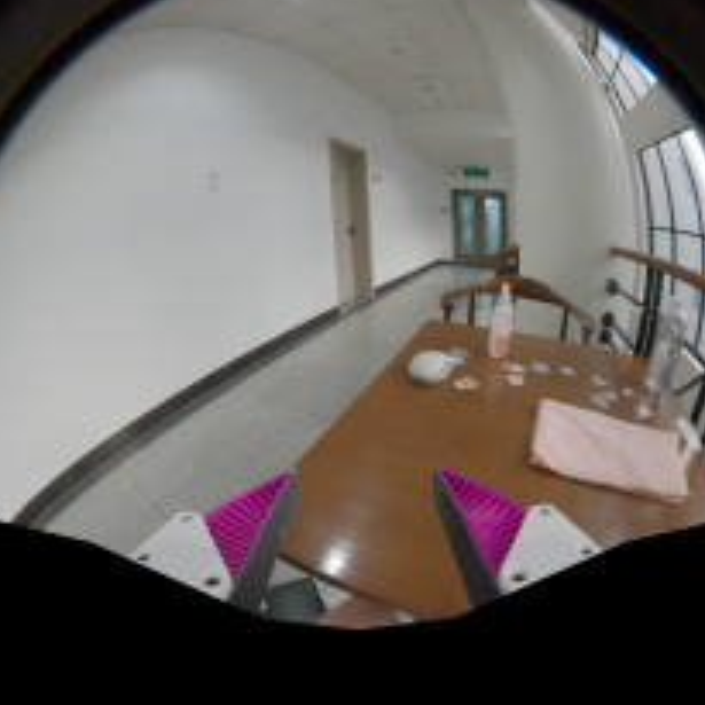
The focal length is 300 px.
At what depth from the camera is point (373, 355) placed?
2.373m

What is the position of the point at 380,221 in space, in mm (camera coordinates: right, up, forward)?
(393, 1906, 4093)

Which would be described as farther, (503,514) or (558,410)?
(558,410)

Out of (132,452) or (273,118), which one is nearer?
(132,452)

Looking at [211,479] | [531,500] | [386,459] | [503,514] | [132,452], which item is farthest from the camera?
[132,452]

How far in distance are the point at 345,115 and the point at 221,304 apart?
114.91 inches

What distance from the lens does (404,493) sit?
0.969 ft

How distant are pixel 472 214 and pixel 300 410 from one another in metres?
6.757

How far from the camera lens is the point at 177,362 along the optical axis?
174.8 cm

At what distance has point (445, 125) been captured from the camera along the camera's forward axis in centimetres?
390.2

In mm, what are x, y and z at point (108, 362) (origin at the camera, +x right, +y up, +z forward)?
(-1413, -53, 1297)

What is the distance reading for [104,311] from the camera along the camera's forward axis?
1.243 meters

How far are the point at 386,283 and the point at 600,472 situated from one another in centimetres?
443.5

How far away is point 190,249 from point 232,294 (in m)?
0.495

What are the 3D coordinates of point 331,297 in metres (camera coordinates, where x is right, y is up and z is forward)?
(-0.230, 0.610, 3.296)

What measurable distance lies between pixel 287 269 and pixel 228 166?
108.6cm

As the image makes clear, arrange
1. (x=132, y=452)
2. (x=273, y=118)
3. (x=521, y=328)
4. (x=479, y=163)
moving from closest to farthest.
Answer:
(x=132, y=452) < (x=521, y=328) < (x=273, y=118) < (x=479, y=163)

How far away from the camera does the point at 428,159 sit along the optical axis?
5731 millimetres

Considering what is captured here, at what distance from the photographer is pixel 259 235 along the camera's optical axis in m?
2.244

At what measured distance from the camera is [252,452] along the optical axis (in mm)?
1374

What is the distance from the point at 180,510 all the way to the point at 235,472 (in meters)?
0.336

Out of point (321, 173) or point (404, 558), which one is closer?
point (404, 558)

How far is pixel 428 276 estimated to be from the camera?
567.1cm
